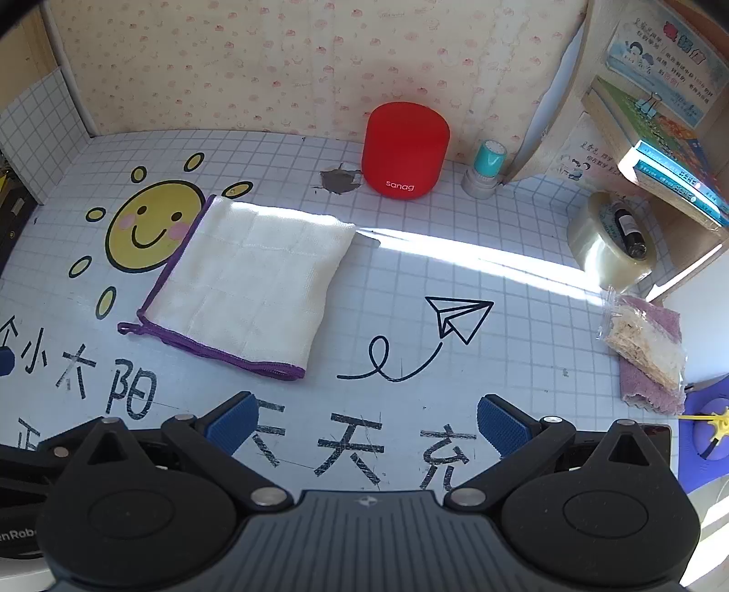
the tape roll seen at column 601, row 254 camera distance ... 28.5 cm
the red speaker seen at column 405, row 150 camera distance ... 26.5 cm
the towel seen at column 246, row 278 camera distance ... 25.4 cm
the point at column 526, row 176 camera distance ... 32.6 cm
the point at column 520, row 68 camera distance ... 22.9 cm
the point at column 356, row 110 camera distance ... 31.6 cm
